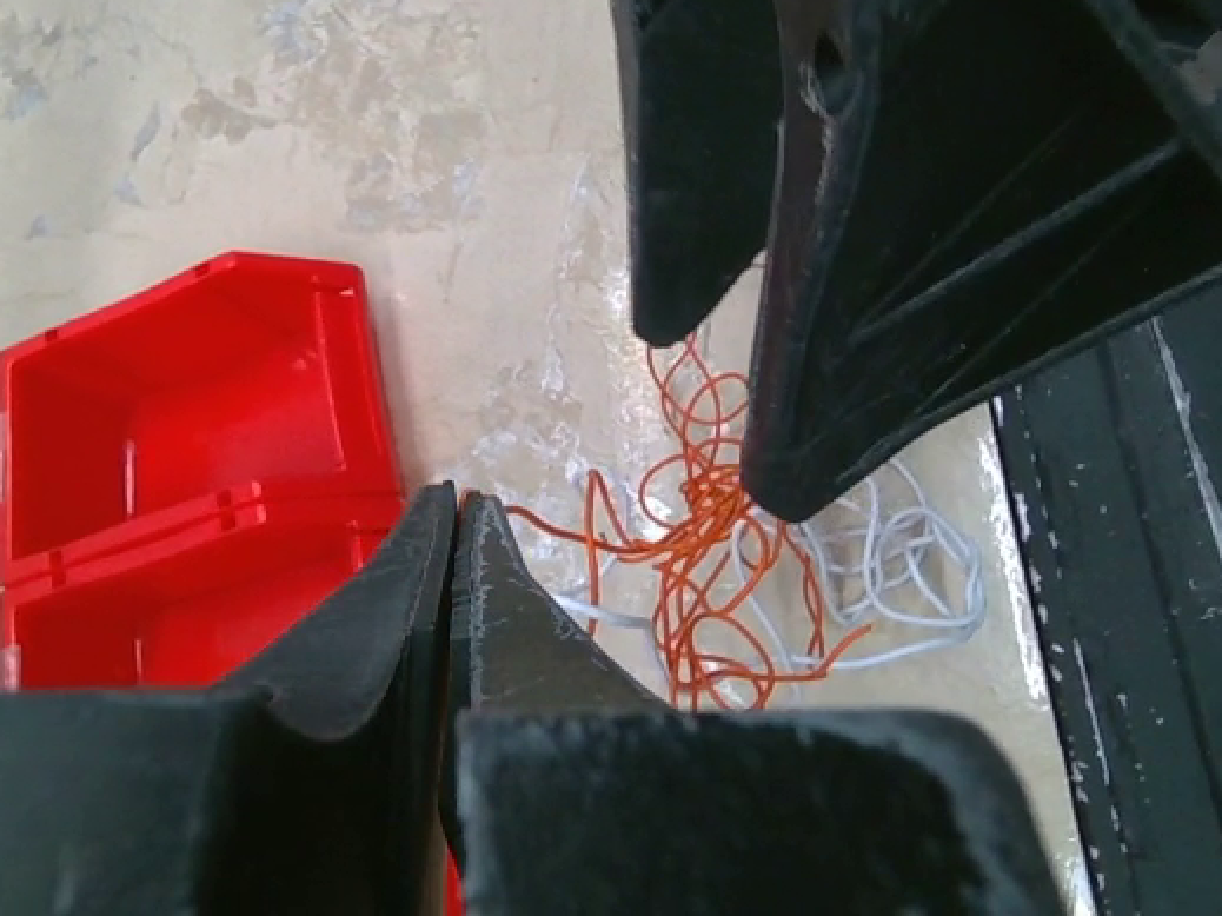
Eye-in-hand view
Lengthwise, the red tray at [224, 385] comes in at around 181 millimetres.
